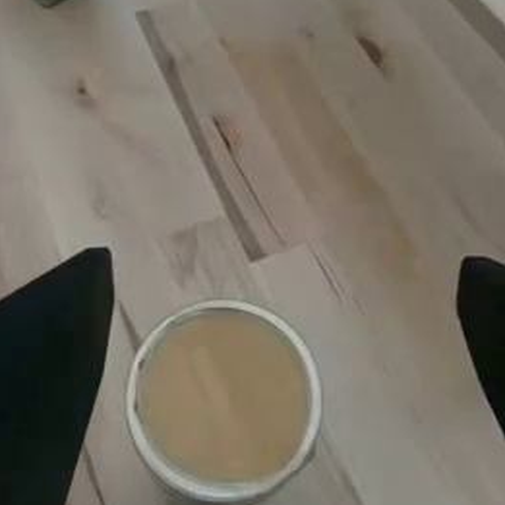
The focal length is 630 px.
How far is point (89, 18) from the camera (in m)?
0.418
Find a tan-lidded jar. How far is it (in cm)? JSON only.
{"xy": [221, 395], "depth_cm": 18.7}
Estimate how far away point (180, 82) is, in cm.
39.2
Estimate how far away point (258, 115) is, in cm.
38.1
